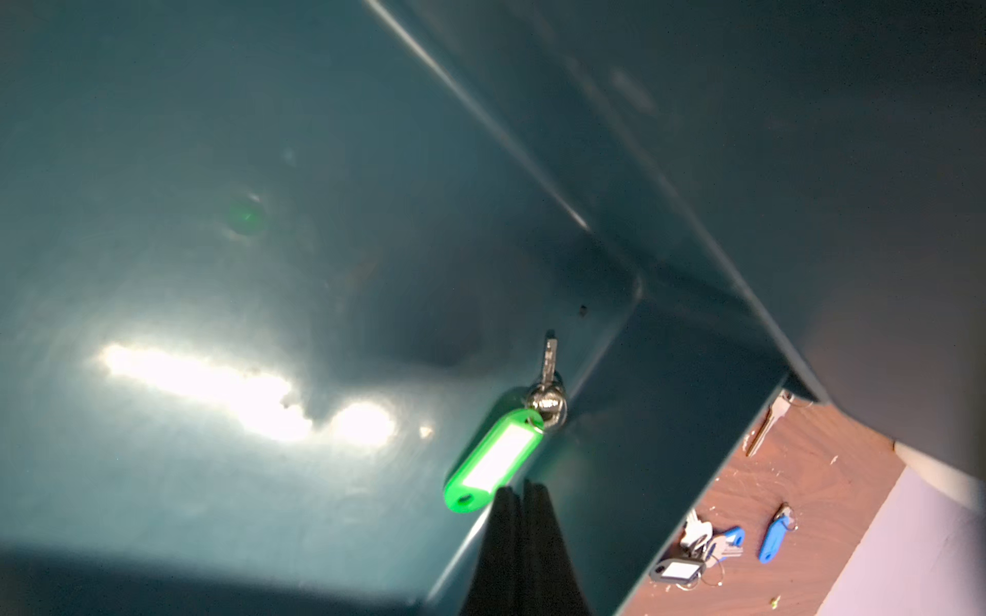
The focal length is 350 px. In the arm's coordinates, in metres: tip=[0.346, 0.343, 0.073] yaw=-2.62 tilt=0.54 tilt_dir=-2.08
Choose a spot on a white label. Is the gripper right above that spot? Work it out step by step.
White label: pixel (493, 462)
Spot straight below the gripper: (447, 420)
Gap right in the picture ≈ 0.018 m
Gap up in the picture ≈ -0.019 m
Picture right, in the arm's axes = (cos(yaw), sin(yaw)) = (cos(-2.62), sin(-2.62)) = (-0.867, -0.498)
Picture up, in the arm's axes = (-sin(yaw), cos(yaw)) = (0.498, -0.867)
Move = gap right × picture right + gap up × picture up = 0.018 × (-0.867, -0.498) + (-0.019) × (0.498, -0.867) = (-0.025, 0.008) m
Target = tip + move = (0.346, 0.343) + (-0.025, 0.008) = (0.321, 0.351) m
Length of the move = √((-0.025)² + 0.008²) = 0.026 m
Lined up (within 0.02 m)? 0.026 ≥ 0.02, so no
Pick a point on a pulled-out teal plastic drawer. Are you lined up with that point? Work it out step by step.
Pulled-out teal plastic drawer: pixel (213, 267)
Spot straight below the gripper: (447, 420)
Gap right in the picture ≈ -0.065 m
Gap up in the picture ≈ 0.061 m
Picture right, in the arm's axes = (cos(yaw), sin(yaw)) = (cos(-2.62), sin(-2.62)) = (-0.867, -0.498)
Picture up, in the arm's axes = (-sin(yaw), cos(yaw)) = (0.498, -0.867)
Move = gap right × picture right + gap up × picture up = -0.065 × (-0.867, -0.498) + 0.061 × (0.498, -0.867) = (0.087, -0.021) m
Target = tip + move = (0.346, 0.343) + (0.087, -0.021) = (0.433, 0.322) m
Length of the move = √(0.087² + (-0.021)²) = 0.089 m
Lined up (within 0.02 m)? 0.089 ≥ 0.02, so no
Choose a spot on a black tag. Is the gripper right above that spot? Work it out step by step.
Black tag: pixel (674, 571)
Spot straight below the gripper: (447, 420)
Gap right in the picture ≈ 0.168 m
Gap up in the picture ≈ -0.153 m
Picture right, in the arm's axes = (cos(yaw), sin(yaw)) = (cos(-2.62), sin(-2.62)) = (-0.867, -0.498)
Picture up, in the arm's axes = (-sin(yaw), cos(yaw)) = (0.498, -0.867)
Move = gap right × picture right + gap up × picture up = 0.168 × (-0.867, -0.498) + (-0.153) × (0.498, -0.867) = (-0.222, 0.049) m
Target = tip + move = (0.346, 0.343) + (-0.222, 0.049) = (0.124, 0.392) m
Length of the move = √((-0.222)² + 0.049²) = 0.227 m
Lined up (within 0.02 m)? 0.227 ≥ 0.02, so no
